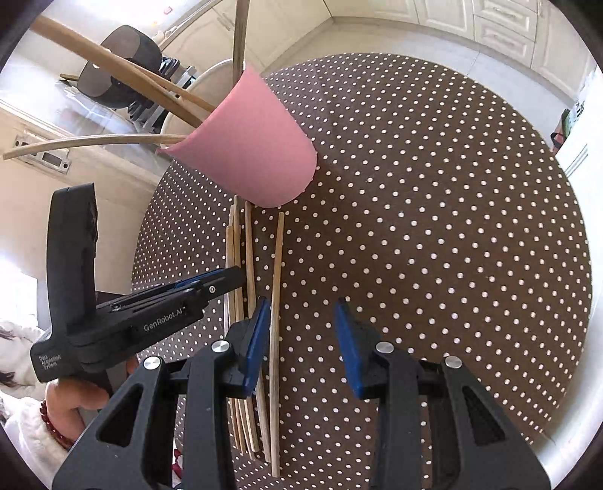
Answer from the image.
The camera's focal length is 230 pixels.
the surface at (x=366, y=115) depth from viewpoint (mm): 186
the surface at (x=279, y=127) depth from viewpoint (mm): 140
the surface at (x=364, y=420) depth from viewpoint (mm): 131
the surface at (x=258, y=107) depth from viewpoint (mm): 119
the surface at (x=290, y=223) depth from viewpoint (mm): 195
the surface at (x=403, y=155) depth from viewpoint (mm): 163
